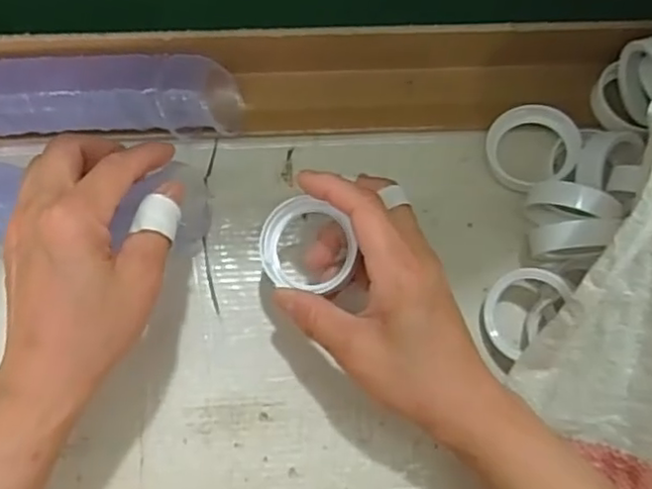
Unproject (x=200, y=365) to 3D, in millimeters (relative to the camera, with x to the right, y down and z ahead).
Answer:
(-75, 71, 385)

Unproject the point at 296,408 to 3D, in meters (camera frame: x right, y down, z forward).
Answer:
(-0.019, 0.094, 0.385)

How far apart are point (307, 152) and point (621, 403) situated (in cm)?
22.2

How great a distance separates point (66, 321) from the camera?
27.1 cm

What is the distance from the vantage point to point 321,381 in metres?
0.39

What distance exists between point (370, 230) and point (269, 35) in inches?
6.06

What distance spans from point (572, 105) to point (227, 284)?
0.845ft

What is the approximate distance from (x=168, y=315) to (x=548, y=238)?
0.737 ft

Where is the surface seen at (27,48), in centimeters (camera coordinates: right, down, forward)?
(-18.0, -11.7, 37.0)

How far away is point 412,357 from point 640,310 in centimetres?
11.2

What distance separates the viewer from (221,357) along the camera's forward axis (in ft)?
1.27

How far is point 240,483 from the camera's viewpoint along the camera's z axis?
0.37 meters

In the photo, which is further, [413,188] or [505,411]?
[413,188]

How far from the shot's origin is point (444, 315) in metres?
0.31

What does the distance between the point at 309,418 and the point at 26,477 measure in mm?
163

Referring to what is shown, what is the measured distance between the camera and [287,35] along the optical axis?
0.39 metres

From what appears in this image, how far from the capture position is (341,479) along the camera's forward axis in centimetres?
38.0

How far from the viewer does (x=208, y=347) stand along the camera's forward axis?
0.39m

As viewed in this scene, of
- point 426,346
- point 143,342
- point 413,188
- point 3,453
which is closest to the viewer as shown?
point 3,453

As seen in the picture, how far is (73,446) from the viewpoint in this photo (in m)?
0.37

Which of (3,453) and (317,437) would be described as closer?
(3,453)

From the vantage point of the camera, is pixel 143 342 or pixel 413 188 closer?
pixel 143 342

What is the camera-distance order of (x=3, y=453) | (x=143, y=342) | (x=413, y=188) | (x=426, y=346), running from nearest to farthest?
(x=3, y=453) < (x=426, y=346) < (x=143, y=342) < (x=413, y=188)
